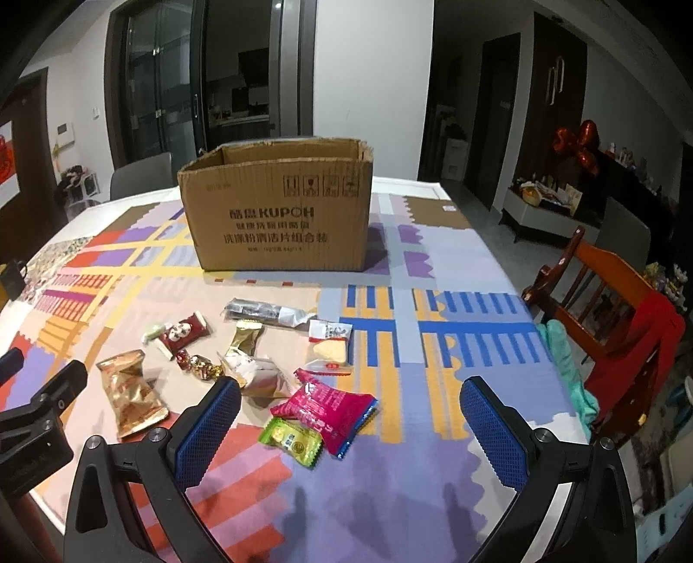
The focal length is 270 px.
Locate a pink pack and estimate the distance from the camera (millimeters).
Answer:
(325,409), 182 millimeters

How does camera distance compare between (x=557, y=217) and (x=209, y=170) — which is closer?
(x=209, y=170)

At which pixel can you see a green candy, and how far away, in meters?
[291,436], 0.180 meters

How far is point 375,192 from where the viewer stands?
596 millimetres

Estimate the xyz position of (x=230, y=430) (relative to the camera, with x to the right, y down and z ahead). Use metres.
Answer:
(-0.100, 0.110, 0.188)

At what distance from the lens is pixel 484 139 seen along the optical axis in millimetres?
2513

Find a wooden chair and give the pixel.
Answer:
(619, 276)

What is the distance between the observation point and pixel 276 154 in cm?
36.1

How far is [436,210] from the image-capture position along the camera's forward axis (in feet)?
1.745

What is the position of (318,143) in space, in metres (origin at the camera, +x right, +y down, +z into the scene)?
(-0.048, -0.233, 0.354)

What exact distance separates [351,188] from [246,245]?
148 millimetres

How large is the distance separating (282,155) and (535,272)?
2.027 meters

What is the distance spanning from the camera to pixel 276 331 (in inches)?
10.73

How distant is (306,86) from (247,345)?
1.386 metres

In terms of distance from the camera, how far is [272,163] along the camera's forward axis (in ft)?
0.799

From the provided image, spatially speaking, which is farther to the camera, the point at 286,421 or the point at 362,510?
the point at 286,421

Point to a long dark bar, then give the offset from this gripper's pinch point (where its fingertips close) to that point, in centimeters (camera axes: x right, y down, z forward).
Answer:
[264, 311], offset (-9.2, -2.3, 14.3)

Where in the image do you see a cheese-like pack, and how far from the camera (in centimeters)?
(330, 344), 25.1 centimeters

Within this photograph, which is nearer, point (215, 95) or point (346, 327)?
point (346, 327)

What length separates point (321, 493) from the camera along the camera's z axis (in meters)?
0.158

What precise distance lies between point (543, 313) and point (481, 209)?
2389 millimetres

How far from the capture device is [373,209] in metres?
0.512
